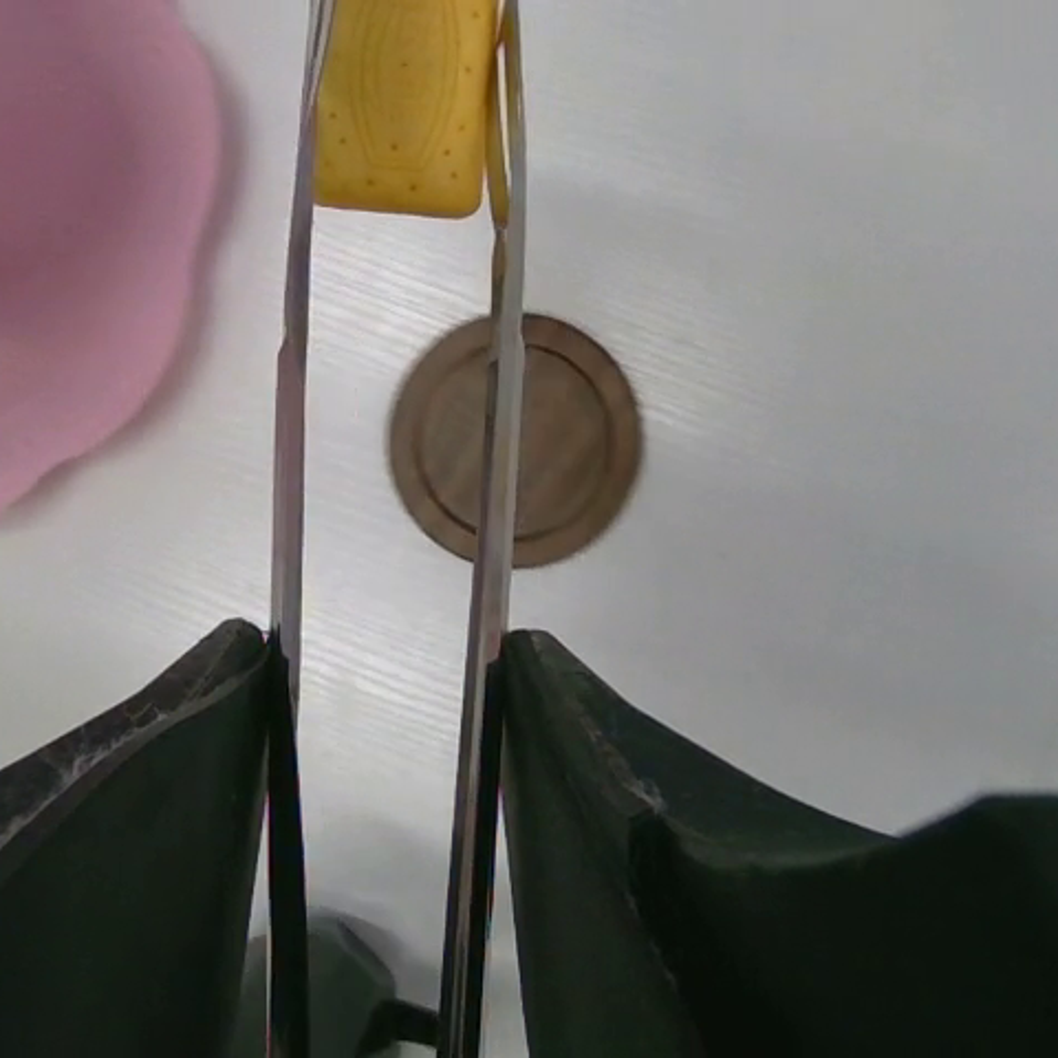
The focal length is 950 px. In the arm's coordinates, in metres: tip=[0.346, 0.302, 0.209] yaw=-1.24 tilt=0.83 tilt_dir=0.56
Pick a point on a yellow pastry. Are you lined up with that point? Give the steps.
Yellow pastry: at (408, 106)
Going straight down, the gripper lands at: (521, 538)
Offset right in the image ≈ -0.003 m
Offset up in the image ≈ 0.090 m
Image right, in the arm's axes = (cos(yaw), sin(yaw)) = (cos(-1.24), sin(-1.24)) = (0.325, -0.946)
Image up, in the arm's axes = (-sin(yaw), cos(yaw)) = (0.946, 0.325)
Move = offset right × image right + offset up × image up = -0.003 × (0.325, -0.946) + 0.090 × (0.946, 0.325) = (0.084, 0.032) m
New position = tip + move = (0.346, 0.302) + (0.084, 0.032) = (0.430, 0.334) m
Length of the move = √(0.084² + 0.032²) = 0.090 m
Lined up (within 0.02 m)? 0.090 ≥ 0.02, so no
